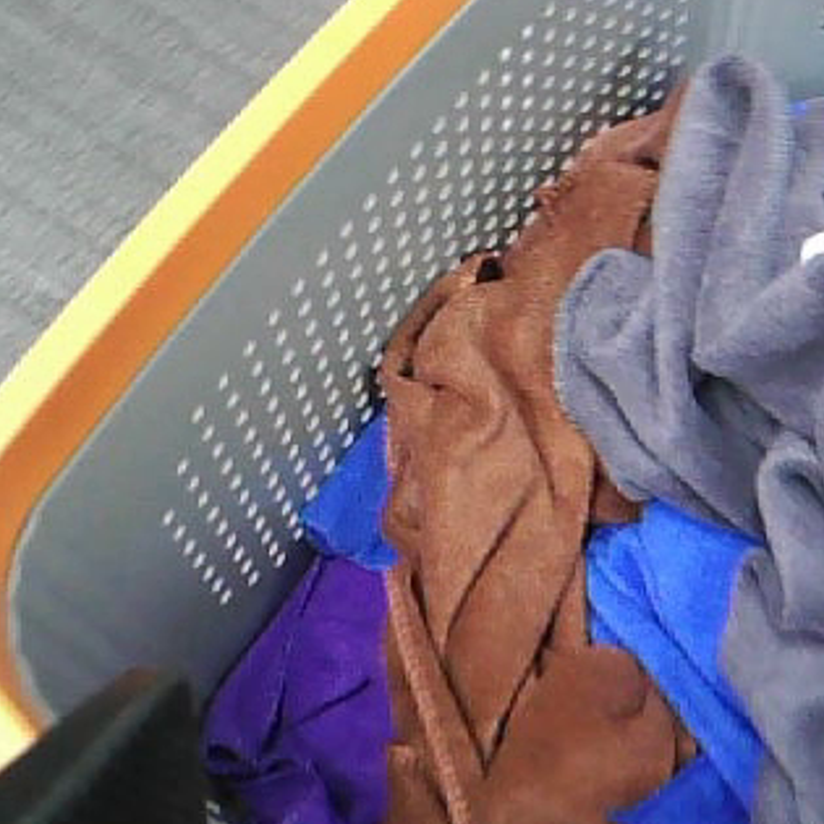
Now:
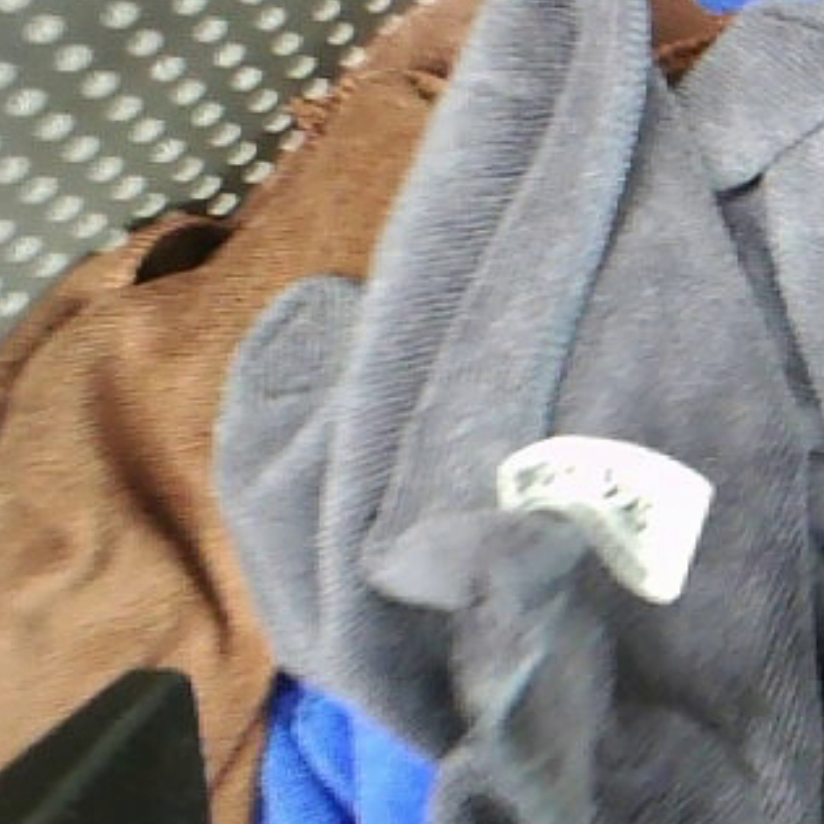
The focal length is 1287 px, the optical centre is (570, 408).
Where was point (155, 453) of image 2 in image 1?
[515, 371]
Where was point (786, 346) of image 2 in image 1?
out of view
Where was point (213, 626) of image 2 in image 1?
[547, 490]
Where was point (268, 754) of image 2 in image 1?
[587, 576]
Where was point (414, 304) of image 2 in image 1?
[687, 237]
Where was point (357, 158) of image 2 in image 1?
[602, 198]
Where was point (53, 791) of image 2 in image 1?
on the gripper
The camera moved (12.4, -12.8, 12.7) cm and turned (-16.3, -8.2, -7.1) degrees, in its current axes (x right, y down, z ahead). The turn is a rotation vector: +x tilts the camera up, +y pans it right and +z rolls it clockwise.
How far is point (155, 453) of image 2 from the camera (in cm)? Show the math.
Same point in image 1: (515, 371)
Lens distortion: small
Corrected for the turn = (515, 371) rotated by (16.3, 8.2, 7.1) degrees = (731, -5)
Disparity in x = 731 - 155 = 576 px
Pixels from centre = 731 - 570 = 161 px
Depth = (focal length * move right - pixels from centre * move ahead) / disparity = (1287 * 12.4 - 161 * 12.7) / 576 = (15958.8 - 2044.7) / 576 = 13914.1 / 576 = 24.2 cm
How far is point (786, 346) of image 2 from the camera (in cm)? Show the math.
Same point in image 1: out of view, so can't triangulate
Estimated depth: about 24.9 cm
